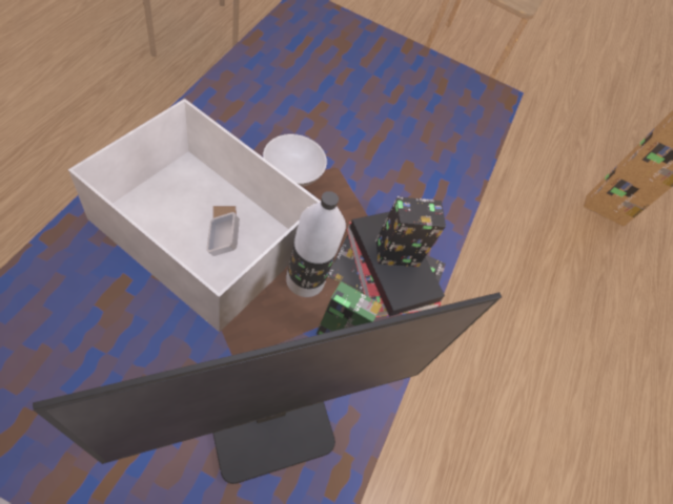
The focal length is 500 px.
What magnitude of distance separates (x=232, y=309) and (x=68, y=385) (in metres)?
0.329

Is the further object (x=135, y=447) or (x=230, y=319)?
(x=230, y=319)

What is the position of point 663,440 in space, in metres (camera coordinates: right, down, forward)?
(1.201, 0.695, 1.854)

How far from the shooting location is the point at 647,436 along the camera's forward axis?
185.0 cm

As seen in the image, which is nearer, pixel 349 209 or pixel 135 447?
pixel 135 447

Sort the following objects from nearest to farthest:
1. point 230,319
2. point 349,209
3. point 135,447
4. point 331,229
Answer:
point 135,447 < point 331,229 < point 230,319 < point 349,209

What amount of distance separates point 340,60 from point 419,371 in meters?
1.039

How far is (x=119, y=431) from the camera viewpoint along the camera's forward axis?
2.203 feet

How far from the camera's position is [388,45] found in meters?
1.656

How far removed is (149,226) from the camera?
114.0cm

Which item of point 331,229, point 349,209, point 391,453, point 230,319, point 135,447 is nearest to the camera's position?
point 135,447

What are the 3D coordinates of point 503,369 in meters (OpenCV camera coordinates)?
(0.621, 0.437, 1.878)

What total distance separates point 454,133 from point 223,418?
107.5 cm

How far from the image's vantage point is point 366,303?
37.08 inches

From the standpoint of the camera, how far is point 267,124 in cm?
137.3

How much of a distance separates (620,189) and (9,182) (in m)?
2.509

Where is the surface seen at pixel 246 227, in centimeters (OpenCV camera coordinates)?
(-21.2, -5.8, 118.8)

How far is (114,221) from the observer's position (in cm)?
100.8

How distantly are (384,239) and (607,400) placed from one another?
135.6 cm

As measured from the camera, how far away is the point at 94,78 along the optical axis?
2223mm

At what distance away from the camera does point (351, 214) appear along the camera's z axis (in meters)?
1.270

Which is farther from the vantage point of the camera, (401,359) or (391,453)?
(391,453)

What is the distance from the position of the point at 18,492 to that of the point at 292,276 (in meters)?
0.609
